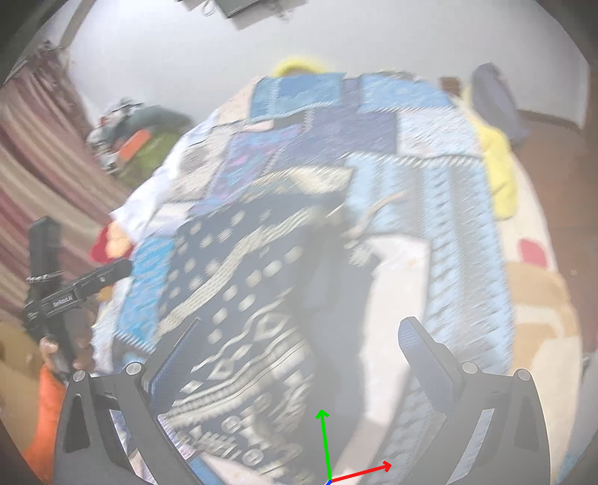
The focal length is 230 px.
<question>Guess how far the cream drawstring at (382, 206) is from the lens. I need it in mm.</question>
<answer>233</answer>
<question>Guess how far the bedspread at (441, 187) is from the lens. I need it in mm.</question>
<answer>228</answer>
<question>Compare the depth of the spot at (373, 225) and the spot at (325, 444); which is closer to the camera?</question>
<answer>spot at (325, 444)</answer>
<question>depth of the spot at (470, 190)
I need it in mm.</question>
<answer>205</answer>
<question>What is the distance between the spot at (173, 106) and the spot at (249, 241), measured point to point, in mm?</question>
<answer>1757</answer>
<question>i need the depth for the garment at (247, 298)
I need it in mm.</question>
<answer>166</answer>
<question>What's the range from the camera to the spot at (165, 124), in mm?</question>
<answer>1247</answer>
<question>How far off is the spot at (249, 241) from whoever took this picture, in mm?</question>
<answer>180</answer>
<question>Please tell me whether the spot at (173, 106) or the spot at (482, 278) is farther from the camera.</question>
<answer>spot at (173, 106)</answer>
